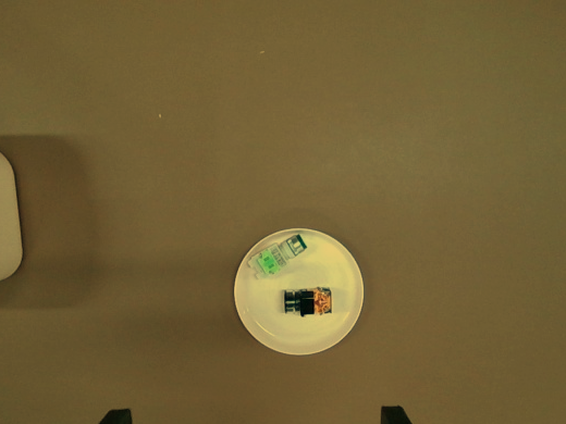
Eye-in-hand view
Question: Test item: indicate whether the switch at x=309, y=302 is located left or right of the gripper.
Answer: Right

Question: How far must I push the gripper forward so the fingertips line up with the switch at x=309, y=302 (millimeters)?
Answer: 427 mm

